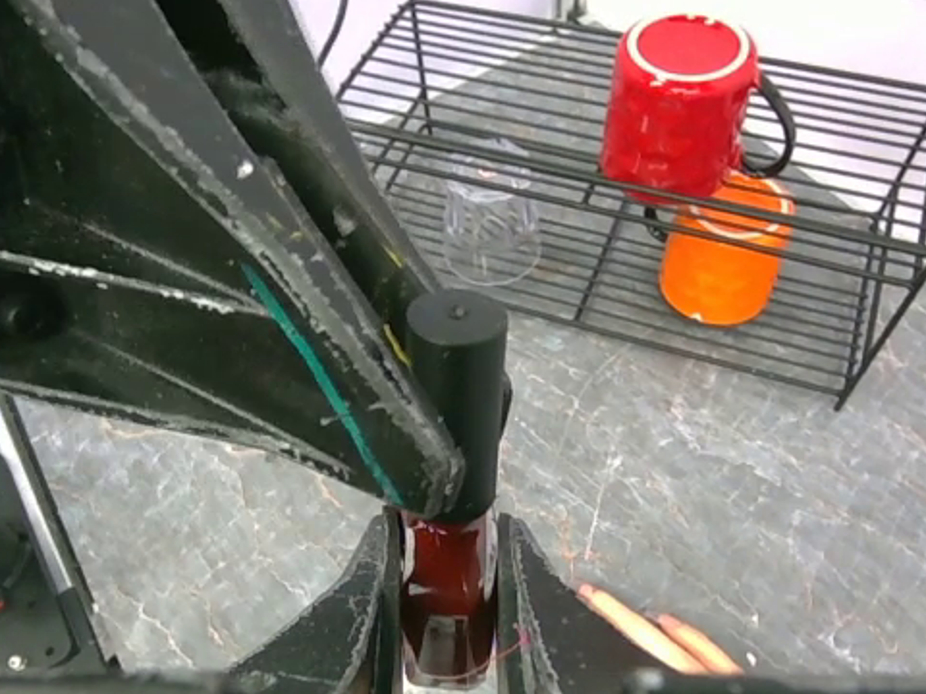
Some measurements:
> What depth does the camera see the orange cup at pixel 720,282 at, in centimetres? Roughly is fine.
57
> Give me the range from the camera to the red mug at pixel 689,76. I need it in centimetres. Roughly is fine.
43
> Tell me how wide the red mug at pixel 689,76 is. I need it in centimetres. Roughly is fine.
12
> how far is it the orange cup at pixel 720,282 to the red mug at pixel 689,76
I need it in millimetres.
176
